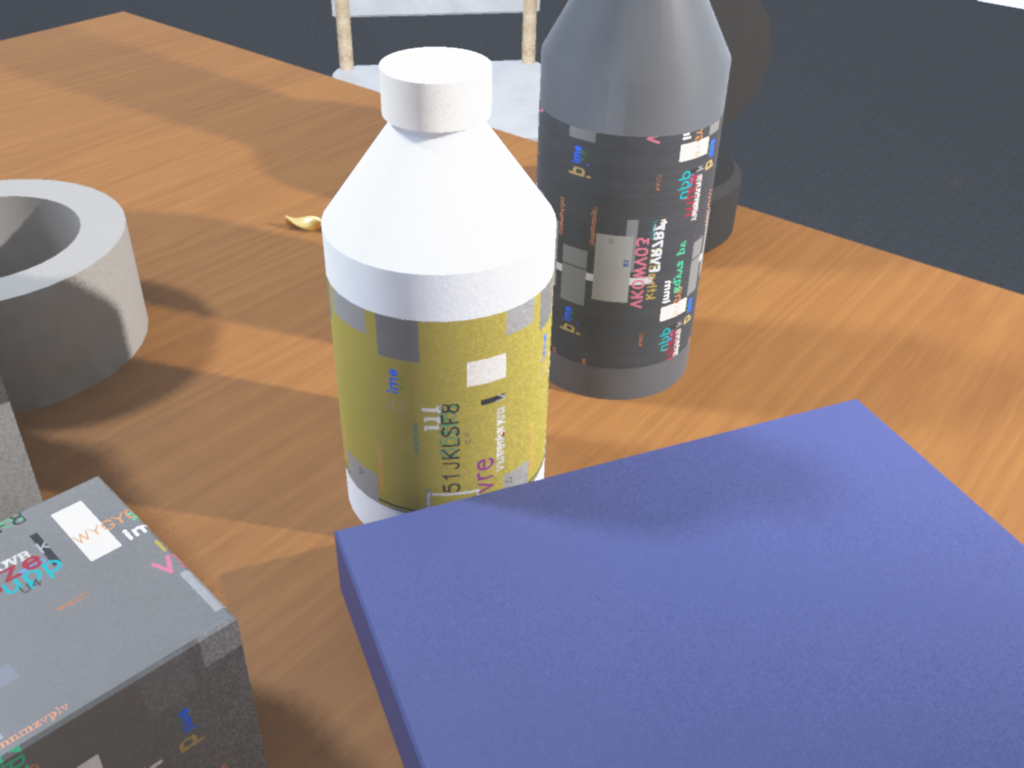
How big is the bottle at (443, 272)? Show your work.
Actual size ≈ 13.3 cm
Endpoints: (421, 48), (465, 497)
Apparent size = sqrt((465 - 421)^2 + (497 - 48)^2) = 451 px
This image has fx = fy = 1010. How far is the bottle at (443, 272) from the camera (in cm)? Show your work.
Distance from the camera = focal length * actual size / apparent size = 1010 * 13.3 / 451 = 29.8 cm
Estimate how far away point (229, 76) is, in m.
0.695
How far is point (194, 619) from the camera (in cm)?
21.5
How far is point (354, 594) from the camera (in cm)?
28.3
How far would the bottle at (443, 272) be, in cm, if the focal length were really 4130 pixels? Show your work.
Distance from the camera = focal length * actual size / apparent size = 4130 * 13.3 / 451 = 121.8 cm
